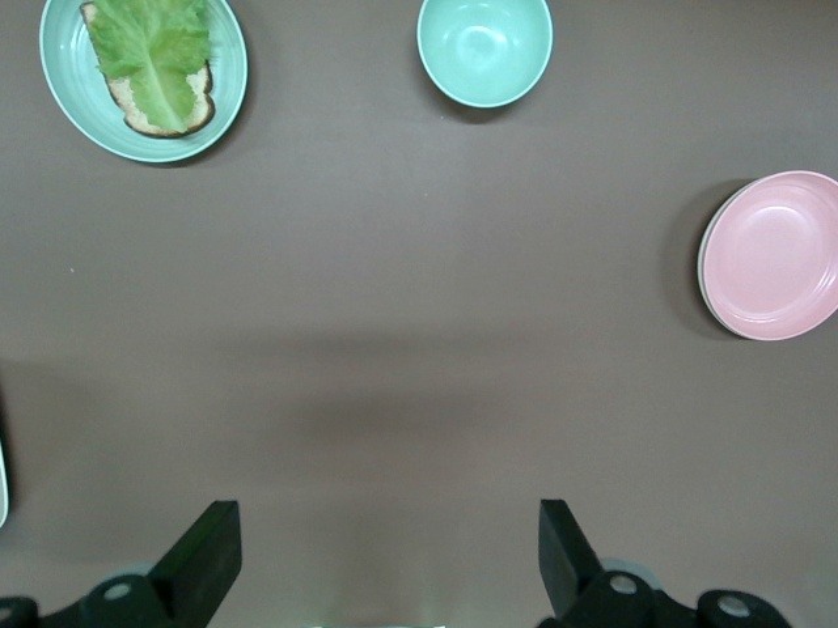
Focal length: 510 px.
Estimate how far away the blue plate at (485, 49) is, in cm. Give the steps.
Actual span ≈ 13.2 cm
Edges: (419, 53), (550, 53)
Apparent span = 550 − 419 = 131 px
Distance = focal length × actual span / apparent span = 510 × 13.2 / 131 = 51.4 cm
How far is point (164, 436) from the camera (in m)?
0.608
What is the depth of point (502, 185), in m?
0.577
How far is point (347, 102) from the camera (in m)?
0.550
